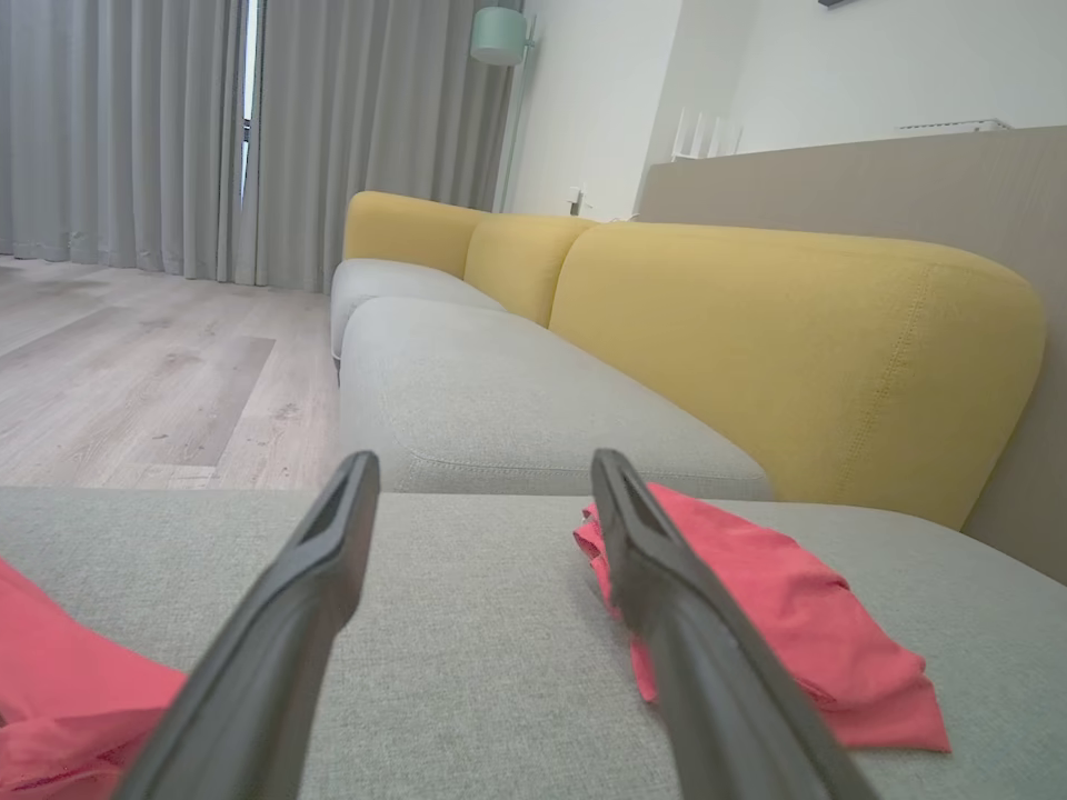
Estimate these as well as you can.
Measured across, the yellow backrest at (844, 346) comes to 404 millimetres.
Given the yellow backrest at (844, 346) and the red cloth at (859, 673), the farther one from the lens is the yellow backrest.
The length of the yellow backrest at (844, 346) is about 1102 millimetres.
